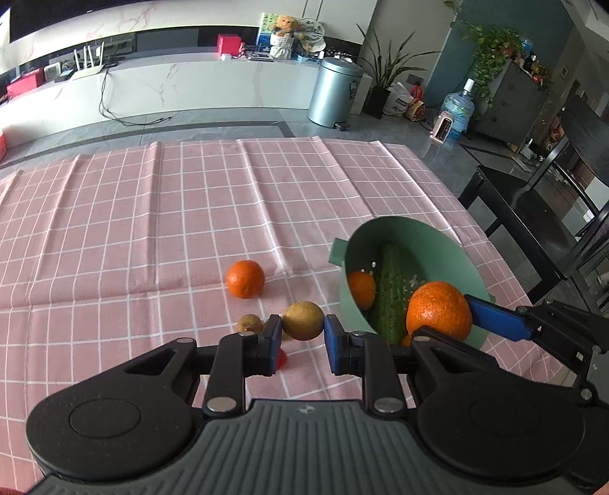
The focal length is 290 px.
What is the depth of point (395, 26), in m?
1.516
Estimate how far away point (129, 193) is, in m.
0.379
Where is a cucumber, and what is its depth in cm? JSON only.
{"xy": [385, 318], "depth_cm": 30.2}
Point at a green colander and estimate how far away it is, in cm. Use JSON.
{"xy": [432, 256], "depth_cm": 36.7}
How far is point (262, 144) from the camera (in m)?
0.534
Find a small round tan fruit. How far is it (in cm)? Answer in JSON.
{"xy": [303, 318], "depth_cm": 14.7}
